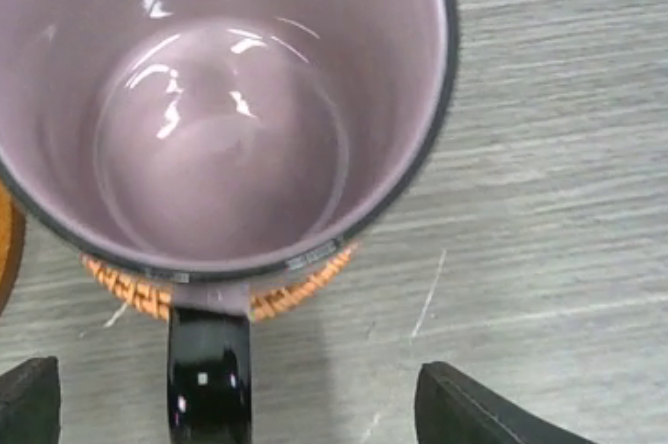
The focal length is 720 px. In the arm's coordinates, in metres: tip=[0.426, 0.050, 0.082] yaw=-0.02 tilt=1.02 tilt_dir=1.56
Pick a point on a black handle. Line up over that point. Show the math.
Black handle: pixel (208, 375)
Where the gripper would land: (234, 377)
Offset right in the picture ≈ -0.004 m
Offset up in the picture ≈ 0.000 m
Picture right, in the arm's axes = (cos(yaw), sin(yaw)) = (cos(-0.02), sin(-0.02)) = (1.000, -0.020)
Picture up, in the arm's axes = (-sin(yaw), cos(yaw)) = (0.020, 1.000)
Move = offset right · picture right + offset up · picture up = -0.004 · (1.000, -0.020) + 0.000 · (0.020, 1.000) = (-0.004, 0.000) m
New position = tip + move = (0.426, 0.050) + (-0.004, 0.000) = (0.422, 0.050) m
Length of the move = √((-0.004)² + 0.000²) = 0.004 m
Already lined up (within 0.02 m)? 0.004 < 0.02, so yes
